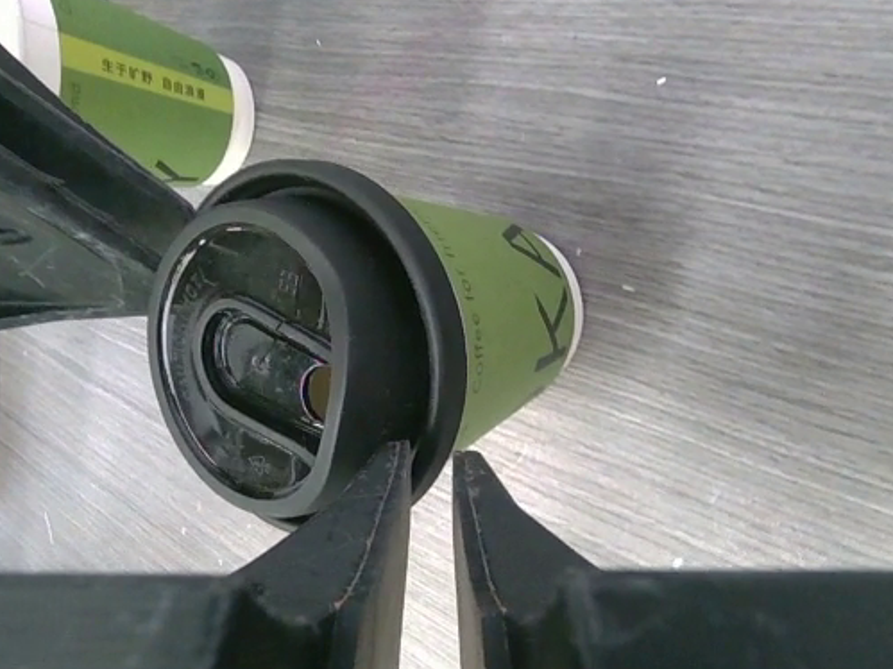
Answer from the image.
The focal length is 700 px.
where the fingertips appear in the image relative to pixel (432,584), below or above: above
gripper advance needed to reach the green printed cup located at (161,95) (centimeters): 18.5
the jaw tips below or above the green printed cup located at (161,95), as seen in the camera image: below
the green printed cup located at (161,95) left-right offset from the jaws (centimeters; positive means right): -11.1
